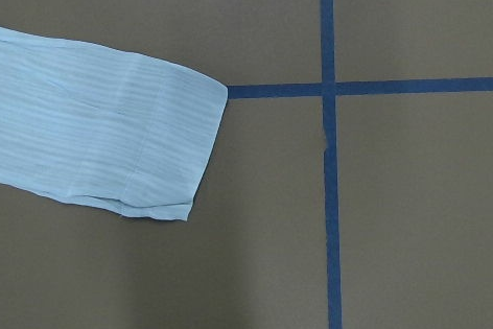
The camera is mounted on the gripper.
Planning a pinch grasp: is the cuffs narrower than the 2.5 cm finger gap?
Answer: no
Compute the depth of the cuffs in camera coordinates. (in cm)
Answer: 36.2
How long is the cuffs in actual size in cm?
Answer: 11.1
